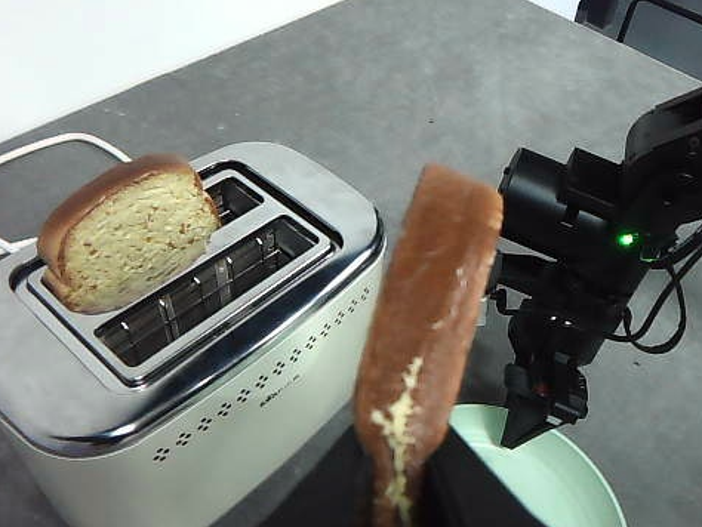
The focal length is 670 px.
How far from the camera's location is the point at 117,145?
2.557ft

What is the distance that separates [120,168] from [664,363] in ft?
1.632

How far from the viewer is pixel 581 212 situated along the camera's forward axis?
0.417 meters

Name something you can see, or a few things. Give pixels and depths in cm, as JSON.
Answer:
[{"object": "toaster", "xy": [166, 403], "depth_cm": 35.5}, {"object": "bread", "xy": [425, 330], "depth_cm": 9.5}, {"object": "plate", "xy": [575, 486], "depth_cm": 51.2}]

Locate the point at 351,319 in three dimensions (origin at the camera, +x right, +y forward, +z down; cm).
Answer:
(0.1, 45.6, 3.8)

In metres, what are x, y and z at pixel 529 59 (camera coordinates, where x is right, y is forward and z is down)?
(0.260, 0.969, -0.297)

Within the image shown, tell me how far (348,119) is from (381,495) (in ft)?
2.545

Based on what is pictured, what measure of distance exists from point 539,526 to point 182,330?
37.1cm

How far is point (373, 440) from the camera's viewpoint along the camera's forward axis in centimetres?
9.7

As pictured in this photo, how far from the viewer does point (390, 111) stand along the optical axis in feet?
2.823

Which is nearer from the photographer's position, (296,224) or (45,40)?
(296,224)

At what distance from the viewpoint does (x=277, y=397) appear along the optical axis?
0.430m

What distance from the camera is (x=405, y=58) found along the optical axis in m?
0.949

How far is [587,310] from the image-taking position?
17.92 inches

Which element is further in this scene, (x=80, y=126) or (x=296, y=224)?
(x=80, y=126)

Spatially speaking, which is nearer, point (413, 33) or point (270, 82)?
point (270, 82)

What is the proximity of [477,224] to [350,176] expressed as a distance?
675 millimetres

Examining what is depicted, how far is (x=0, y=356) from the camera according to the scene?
0.368m
